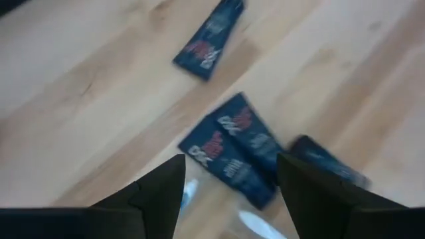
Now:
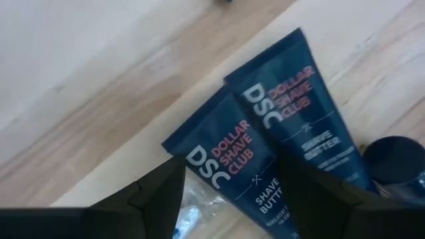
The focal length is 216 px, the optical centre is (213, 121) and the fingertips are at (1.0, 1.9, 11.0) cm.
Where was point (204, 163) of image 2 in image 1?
[198, 154]
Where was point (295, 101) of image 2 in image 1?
[244, 122]
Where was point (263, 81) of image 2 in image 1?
[226, 114]
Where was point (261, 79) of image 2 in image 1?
[227, 113]
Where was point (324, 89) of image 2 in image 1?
[255, 116]
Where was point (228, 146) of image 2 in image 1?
[210, 145]
